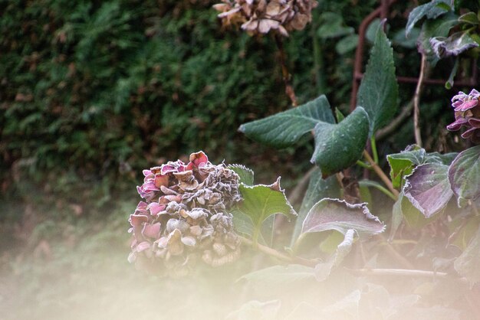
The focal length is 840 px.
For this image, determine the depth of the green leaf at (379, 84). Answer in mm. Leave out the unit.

1124

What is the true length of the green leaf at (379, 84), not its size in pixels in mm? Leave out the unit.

143

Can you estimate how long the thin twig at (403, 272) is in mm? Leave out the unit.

143

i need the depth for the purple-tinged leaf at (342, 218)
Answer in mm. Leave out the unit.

928

